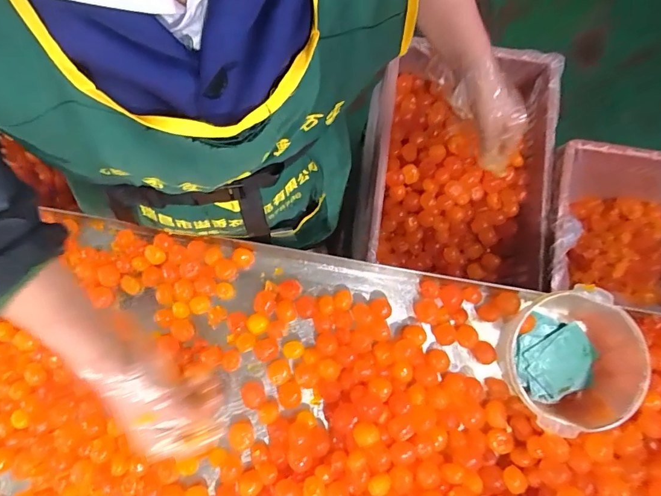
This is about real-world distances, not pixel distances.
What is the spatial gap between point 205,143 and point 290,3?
3.59 inches

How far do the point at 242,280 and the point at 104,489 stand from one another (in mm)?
311

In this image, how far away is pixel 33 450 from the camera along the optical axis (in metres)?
0.510

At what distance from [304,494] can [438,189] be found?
52.0 cm

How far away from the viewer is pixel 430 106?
0.824 metres

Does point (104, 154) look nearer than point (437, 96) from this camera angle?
Yes

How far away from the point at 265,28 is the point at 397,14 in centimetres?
11.1

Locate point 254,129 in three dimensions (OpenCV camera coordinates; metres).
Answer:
(-0.047, -0.073, 0.259)

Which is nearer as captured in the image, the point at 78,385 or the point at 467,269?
the point at 78,385

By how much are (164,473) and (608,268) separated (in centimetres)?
88.3

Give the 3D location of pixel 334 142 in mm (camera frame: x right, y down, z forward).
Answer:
(4, -124, 500)

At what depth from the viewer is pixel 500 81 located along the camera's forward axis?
0.535 m

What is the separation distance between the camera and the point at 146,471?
518mm

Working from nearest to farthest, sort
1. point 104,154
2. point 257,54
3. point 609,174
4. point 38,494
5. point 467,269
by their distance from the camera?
point 257,54 < point 104,154 < point 38,494 < point 467,269 < point 609,174

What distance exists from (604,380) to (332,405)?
0.350 meters

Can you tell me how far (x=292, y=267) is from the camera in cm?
58.0

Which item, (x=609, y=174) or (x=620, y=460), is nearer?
(x=620, y=460)

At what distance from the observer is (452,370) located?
575 mm

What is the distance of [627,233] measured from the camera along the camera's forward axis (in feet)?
2.894

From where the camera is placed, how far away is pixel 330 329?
556mm

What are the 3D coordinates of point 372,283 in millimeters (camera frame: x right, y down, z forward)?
(57, 50, 595)

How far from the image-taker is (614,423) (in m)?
0.499

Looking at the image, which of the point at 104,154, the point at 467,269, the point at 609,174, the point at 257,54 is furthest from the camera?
the point at 609,174
